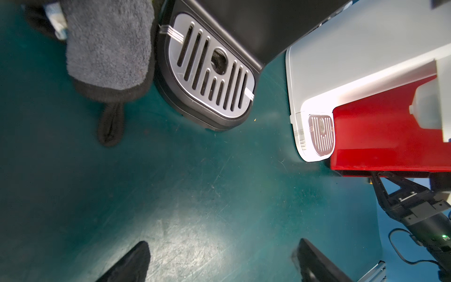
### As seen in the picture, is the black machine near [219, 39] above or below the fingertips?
Above

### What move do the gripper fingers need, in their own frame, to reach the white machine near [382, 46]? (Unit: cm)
Right 18.0 cm, up 10.0 cm, forward 14.2 cm

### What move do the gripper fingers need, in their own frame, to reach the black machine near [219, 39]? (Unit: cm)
Left 0.3 cm, up 10.6 cm, forward 13.4 cm

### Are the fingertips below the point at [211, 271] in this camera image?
No

